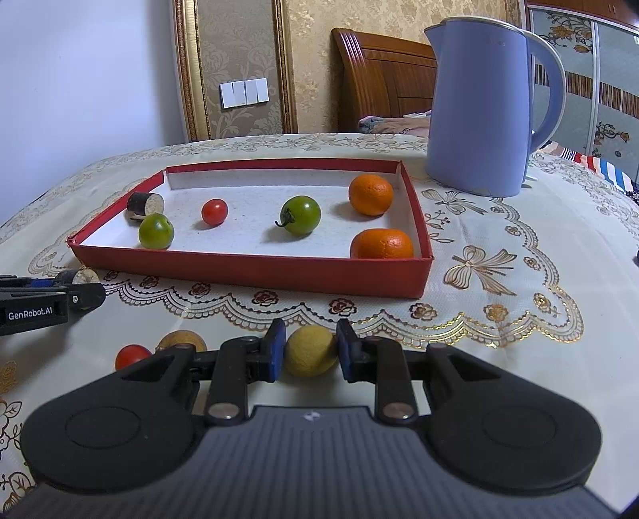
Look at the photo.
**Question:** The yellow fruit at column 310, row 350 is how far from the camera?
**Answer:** 12.5 centimeters

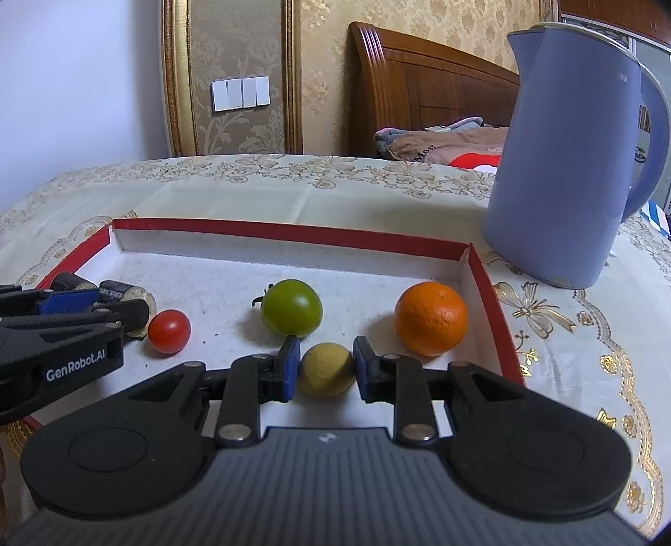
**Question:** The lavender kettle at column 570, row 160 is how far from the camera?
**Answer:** 18.7 centimeters

